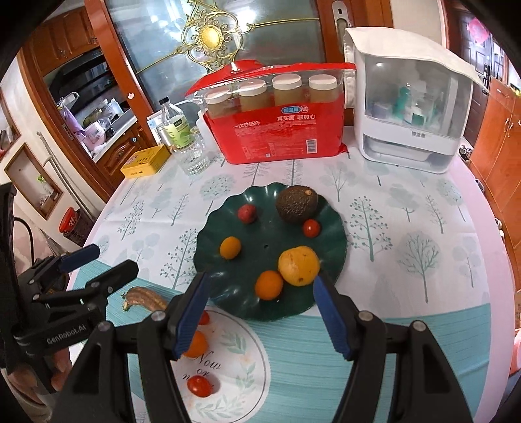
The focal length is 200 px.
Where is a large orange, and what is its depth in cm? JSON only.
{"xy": [268, 285], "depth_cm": 24.7}
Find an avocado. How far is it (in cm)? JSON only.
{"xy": [297, 201], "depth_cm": 28.7}
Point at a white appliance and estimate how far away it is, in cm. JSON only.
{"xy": [406, 100], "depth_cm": 26.2}
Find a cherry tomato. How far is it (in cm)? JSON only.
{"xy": [198, 385], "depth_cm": 19.1}
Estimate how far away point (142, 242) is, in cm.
39.7
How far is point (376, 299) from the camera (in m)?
0.233
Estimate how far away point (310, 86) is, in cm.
29.1
